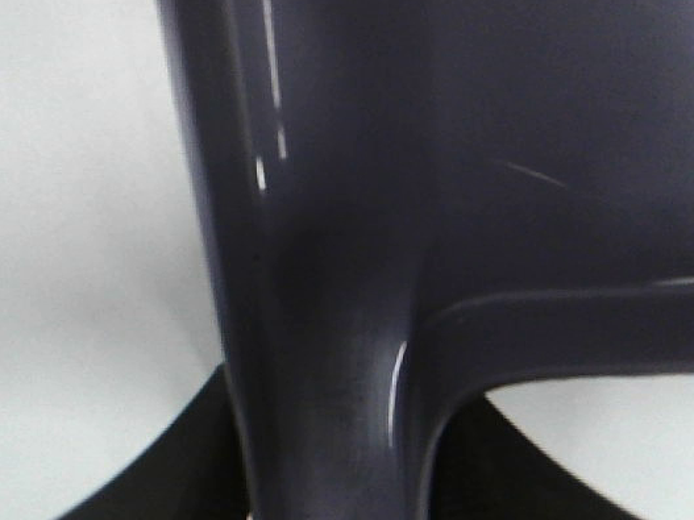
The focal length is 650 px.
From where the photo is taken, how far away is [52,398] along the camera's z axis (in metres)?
0.132

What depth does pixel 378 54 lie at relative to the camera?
100 mm

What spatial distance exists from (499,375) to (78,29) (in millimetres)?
91

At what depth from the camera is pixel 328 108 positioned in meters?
0.103

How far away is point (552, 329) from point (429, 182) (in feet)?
0.114

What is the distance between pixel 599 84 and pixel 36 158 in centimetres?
9.2

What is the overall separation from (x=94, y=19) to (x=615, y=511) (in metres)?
0.097

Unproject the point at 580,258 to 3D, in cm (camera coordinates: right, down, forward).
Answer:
(4.0, 0.0, 11.2)

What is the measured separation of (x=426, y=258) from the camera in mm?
112

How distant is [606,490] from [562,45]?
90 millimetres

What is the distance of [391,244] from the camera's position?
0.111m

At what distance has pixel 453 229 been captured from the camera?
0.110m

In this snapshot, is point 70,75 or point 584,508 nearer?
point 584,508

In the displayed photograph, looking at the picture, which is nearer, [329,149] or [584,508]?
[584,508]

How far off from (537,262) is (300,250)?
41mm

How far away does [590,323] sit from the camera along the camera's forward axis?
0.116 meters

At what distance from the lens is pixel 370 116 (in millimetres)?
104

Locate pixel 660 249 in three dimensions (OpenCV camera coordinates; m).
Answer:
(0.053, -0.002, 0.112)

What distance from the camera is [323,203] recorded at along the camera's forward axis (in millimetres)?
109

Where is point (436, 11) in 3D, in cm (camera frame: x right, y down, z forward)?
(1.3, -3.8, 9.8)
